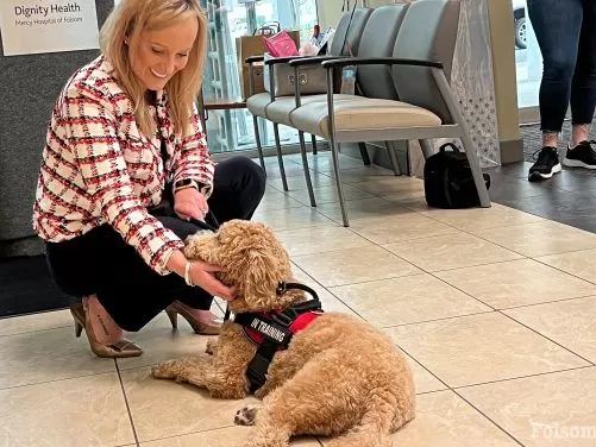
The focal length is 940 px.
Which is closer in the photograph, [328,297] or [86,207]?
[86,207]

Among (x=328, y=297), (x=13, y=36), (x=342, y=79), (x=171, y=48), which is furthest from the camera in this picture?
(x=342, y=79)

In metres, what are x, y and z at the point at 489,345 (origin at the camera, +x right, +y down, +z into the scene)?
(0.47, 0.30, 2.32)

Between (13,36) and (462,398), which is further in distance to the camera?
(13,36)

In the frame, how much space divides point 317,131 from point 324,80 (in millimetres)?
1134

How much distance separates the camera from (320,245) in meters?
3.60

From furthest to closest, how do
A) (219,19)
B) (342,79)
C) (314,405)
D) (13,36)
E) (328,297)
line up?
(219,19), (342,79), (13,36), (328,297), (314,405)

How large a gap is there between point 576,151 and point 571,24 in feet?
2.19

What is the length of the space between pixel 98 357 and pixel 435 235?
5.10 feet

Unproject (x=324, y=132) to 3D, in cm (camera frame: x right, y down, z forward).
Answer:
(11, -38, 391)

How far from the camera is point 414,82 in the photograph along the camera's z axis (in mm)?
4235

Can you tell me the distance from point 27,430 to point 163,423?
0.30 meters

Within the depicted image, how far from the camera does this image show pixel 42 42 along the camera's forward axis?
3.73 m

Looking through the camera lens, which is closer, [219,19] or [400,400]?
[400,400]

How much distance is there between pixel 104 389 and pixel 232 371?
0.36 meters

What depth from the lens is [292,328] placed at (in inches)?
79.2

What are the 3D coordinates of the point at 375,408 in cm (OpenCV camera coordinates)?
(14, 35, 177)

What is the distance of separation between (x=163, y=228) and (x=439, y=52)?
231cm

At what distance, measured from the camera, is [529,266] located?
301 centimetres

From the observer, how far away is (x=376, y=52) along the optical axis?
15.2 feet

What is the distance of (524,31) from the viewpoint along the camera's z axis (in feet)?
23.0

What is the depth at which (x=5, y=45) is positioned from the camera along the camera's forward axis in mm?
3688

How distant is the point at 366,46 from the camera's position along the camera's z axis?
4.80 meters
